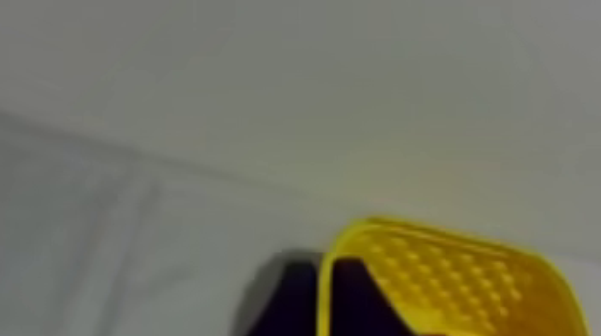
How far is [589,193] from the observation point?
24.77 inches

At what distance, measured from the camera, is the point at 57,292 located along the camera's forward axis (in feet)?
1.822

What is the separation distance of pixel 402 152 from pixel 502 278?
155 millimetres

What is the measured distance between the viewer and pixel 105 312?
1.813 ft

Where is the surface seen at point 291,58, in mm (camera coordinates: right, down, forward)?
(-8, -97, 581)

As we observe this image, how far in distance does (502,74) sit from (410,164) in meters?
0.134

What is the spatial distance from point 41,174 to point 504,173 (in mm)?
466

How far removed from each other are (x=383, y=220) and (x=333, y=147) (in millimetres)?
110

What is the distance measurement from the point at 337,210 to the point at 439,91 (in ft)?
0.579

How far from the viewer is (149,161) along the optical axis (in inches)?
26.89

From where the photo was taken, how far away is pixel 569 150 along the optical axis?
0.600 metres

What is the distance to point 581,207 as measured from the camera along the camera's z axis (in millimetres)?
645

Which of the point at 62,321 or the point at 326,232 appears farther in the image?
the point at 326,232

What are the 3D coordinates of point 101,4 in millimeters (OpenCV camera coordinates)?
(-181, -147, 568)

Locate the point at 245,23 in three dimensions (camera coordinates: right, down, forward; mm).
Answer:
(-48, -125, 563)

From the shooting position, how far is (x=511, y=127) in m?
0.592

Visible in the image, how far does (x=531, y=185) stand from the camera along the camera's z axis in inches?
25.03

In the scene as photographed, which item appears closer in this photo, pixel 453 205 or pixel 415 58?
pixel 415 58

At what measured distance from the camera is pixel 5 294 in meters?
0.542

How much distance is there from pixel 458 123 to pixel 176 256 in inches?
11.42
